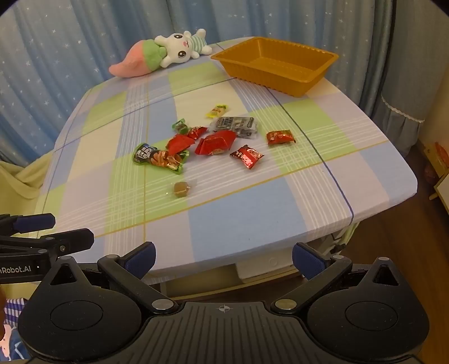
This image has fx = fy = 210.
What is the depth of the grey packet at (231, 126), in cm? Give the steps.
True span ≈ 7.7 cm
Endpoints: (213, 126), (257, 128)
Span in the image = √((257 - 213)² + (128 - 126)²) = 44 px
Distance = focal length × true span / span in the image = 210 × 7.7 / 44 = 36.8 cm
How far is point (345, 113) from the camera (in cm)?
35.8
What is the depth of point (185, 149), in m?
0.346
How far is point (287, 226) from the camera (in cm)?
26.0
